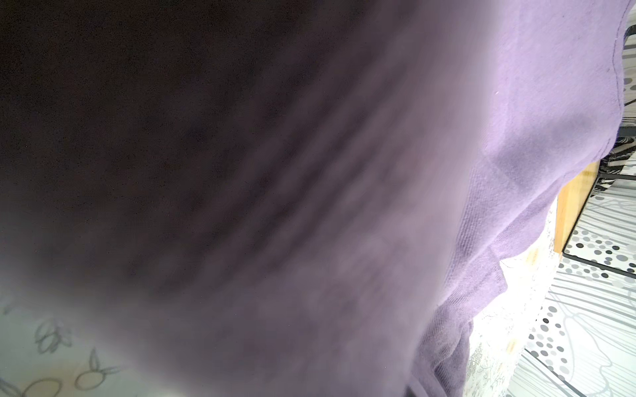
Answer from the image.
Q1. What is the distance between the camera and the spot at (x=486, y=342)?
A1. 0.313 m.

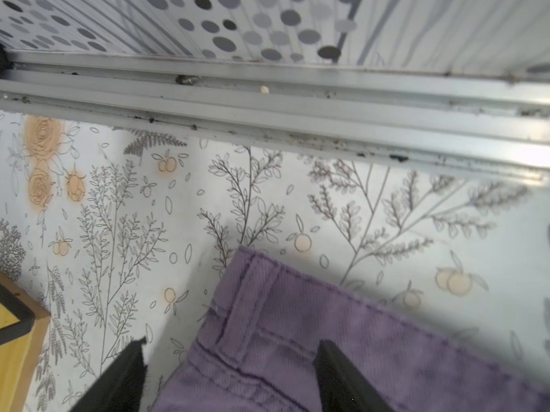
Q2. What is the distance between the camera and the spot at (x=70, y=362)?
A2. 0.178 m.

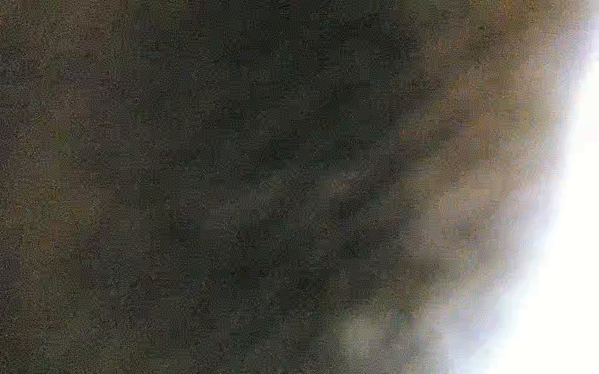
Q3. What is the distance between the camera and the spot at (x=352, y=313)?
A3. 0.069 m.

